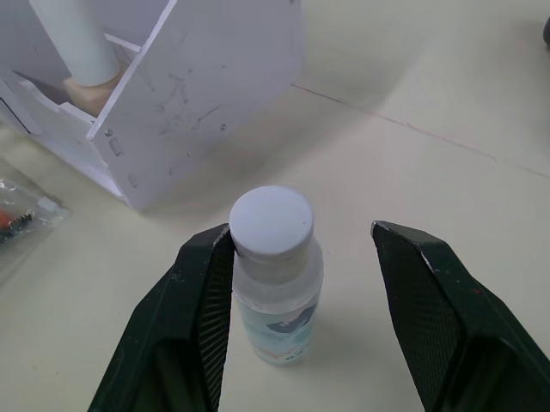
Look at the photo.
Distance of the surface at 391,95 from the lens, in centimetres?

28.3 cm

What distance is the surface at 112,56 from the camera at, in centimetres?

17.2 cm

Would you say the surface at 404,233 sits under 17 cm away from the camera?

yes

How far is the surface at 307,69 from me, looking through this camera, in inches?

12.3 in

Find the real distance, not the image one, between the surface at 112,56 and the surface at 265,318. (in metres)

0.153 m

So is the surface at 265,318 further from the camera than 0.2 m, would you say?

no

